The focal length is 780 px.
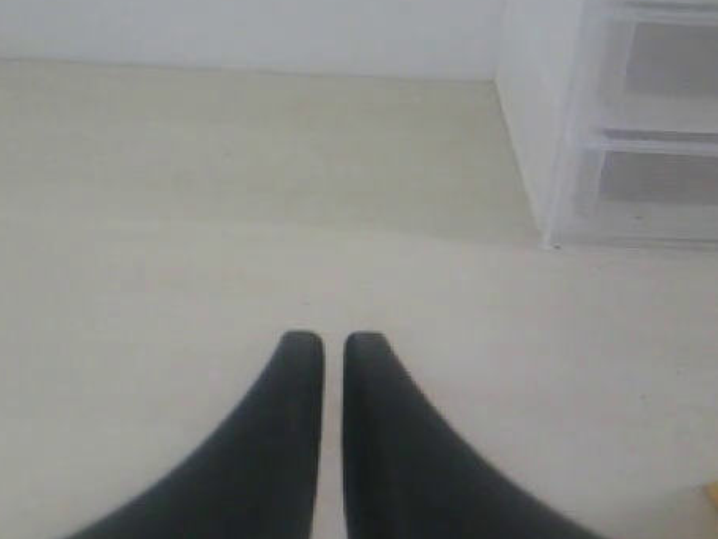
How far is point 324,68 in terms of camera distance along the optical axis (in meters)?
0.691

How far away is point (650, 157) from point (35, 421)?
0.359m

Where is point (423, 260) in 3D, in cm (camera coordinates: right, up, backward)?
(3.9, 0.6, -47.5)

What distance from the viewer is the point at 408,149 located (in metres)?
0.590

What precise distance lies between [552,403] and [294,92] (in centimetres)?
38.8

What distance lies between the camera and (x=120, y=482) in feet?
1.118

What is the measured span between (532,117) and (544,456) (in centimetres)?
24.9

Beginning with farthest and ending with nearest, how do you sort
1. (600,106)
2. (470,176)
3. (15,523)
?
1. (470,176)
2. (600,106)
3. (15,523)

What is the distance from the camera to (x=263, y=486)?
73 millimetres

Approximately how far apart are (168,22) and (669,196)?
0.444 m

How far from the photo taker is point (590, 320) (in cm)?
43.4

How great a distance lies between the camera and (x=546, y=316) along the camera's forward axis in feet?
1.426

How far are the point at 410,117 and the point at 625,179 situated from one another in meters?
0.215

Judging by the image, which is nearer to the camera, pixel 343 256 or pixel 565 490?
pixel 565 490

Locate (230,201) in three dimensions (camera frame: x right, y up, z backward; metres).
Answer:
(-0.087, 0.046, -0.522)

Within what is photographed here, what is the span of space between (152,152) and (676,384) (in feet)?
1.270

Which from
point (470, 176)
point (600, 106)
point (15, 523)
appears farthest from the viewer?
point (470, 176)

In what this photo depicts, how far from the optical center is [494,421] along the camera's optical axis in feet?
1.223

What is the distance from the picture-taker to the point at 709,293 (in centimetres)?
45.6

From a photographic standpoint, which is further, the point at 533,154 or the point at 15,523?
the point at 533,154

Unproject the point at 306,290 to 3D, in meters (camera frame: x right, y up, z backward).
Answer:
(-0.030, -0.012, -0.448)

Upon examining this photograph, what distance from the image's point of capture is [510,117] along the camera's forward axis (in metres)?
0.610

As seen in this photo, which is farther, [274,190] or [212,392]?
[274,190]
